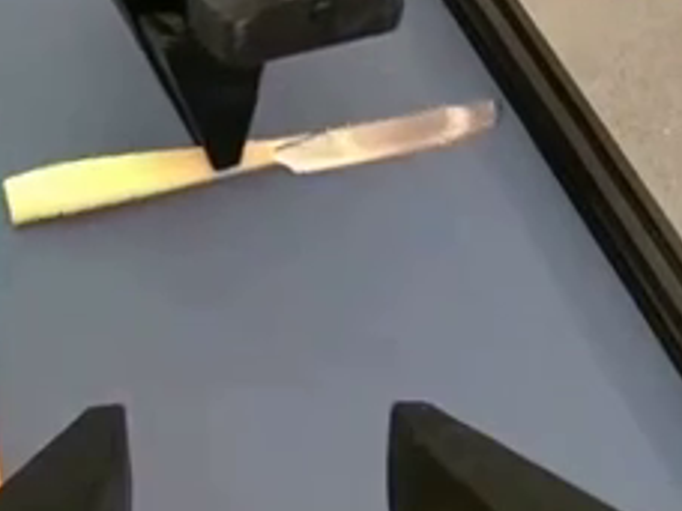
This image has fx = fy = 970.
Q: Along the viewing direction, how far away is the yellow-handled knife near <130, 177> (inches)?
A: 15.1 in or so.
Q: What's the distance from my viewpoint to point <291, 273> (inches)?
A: Depth: 15.4 in.
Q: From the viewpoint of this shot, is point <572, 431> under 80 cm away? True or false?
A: True
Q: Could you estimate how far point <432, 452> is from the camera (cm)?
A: Estimated at 9.4 cm.
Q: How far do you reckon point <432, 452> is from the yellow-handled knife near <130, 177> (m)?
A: Around 0.309 m, point to point.
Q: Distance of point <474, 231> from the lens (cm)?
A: That's 42.3 cm.
